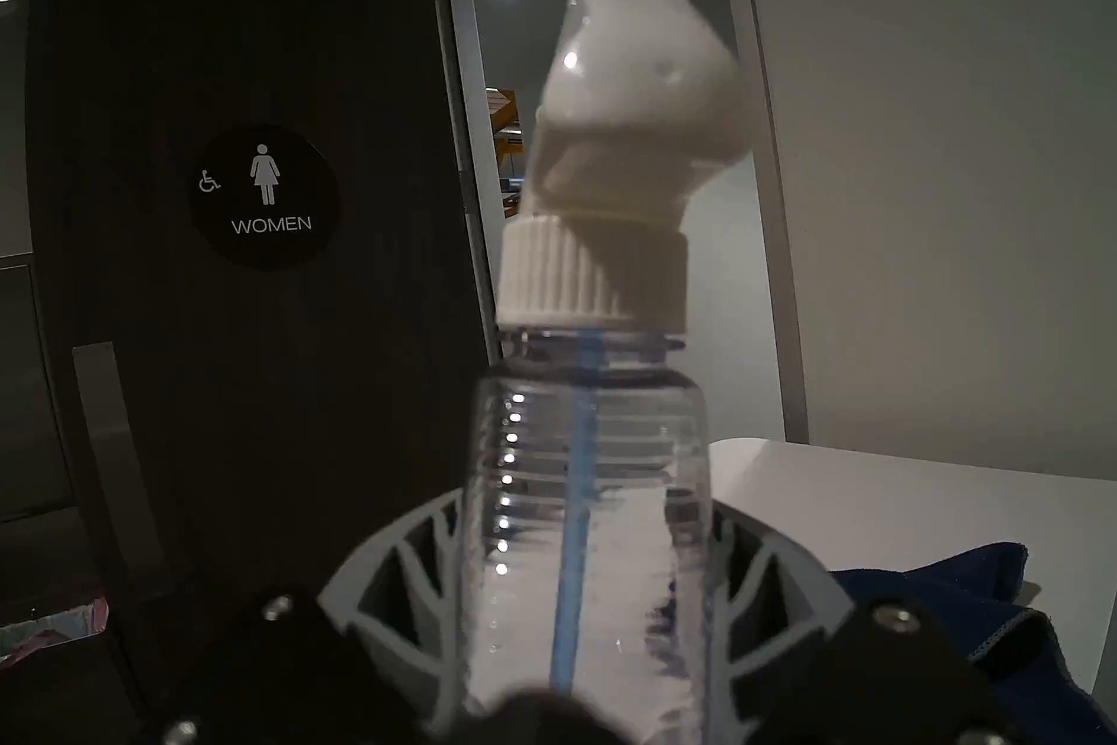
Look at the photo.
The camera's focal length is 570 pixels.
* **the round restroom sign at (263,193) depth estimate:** 43.7 inches
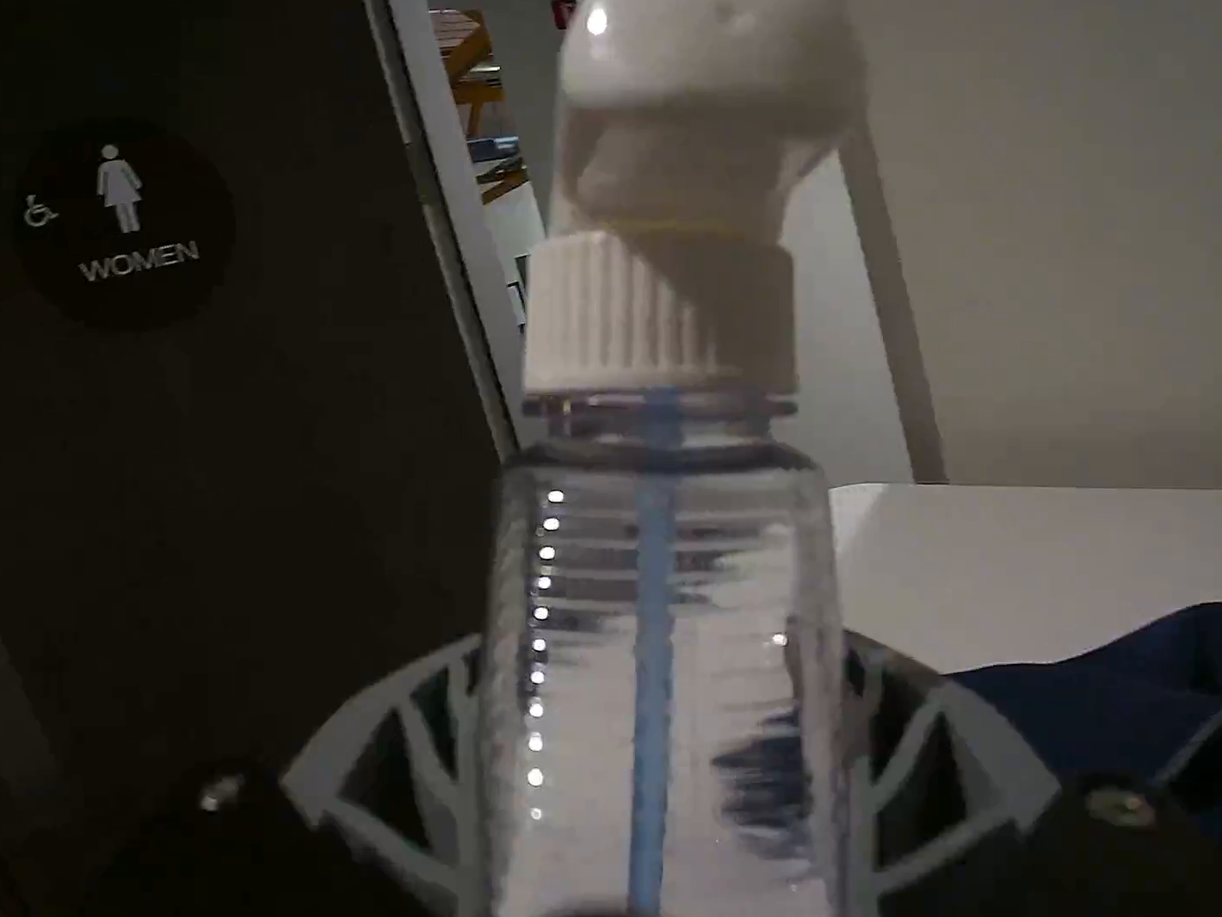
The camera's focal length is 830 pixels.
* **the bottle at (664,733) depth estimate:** 3.5 inches
